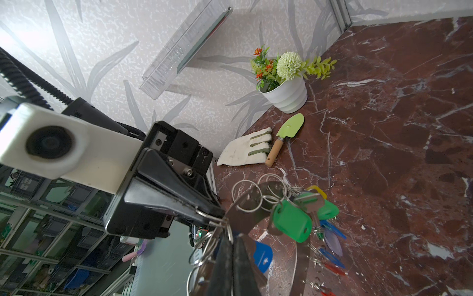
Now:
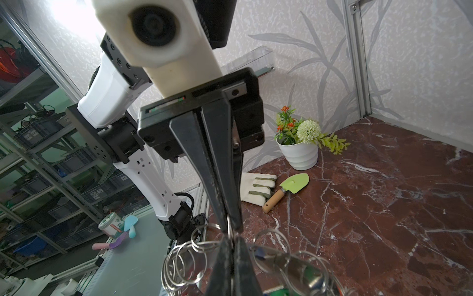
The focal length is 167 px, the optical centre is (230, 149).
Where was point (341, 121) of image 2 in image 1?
[322, 45]
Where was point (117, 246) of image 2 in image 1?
[143, 251]
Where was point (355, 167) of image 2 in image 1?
[348, 85]
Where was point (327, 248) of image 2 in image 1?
[339, 176]
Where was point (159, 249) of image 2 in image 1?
[181, 239]
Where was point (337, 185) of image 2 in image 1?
[334, 111]
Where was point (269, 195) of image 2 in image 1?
[268, 149]
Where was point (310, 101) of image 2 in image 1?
[283, 35]
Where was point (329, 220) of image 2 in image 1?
[334, 148]
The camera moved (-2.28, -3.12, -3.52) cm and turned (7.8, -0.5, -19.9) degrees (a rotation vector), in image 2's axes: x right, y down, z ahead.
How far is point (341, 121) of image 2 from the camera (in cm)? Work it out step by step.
Same point in image 1: (322, 45)
Lens distortion: small, but non-square pixels can throw off triangulation
Depth ≈ 73.7 cm
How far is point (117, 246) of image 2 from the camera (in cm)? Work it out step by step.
Same point in image 1: (143, 251)
Lens distortion: small, but non-square pixels can throw off triangulation
Depth ≈ 73.9 cm
